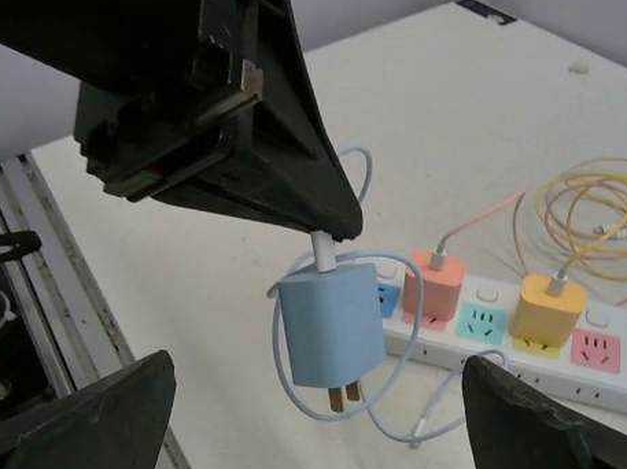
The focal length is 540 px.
Is the plug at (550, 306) too wide for the jaws at an opening of 100 mm? Format: JSON
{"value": false}

Determine whether the plug must move left or right to become horizontally centred in the image. Format: JSON
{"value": "left"}

